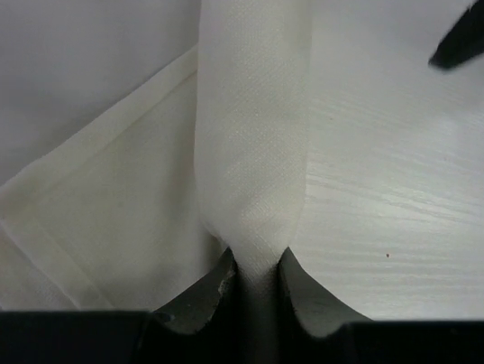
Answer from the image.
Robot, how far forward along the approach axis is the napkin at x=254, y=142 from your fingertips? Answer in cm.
1.7cm
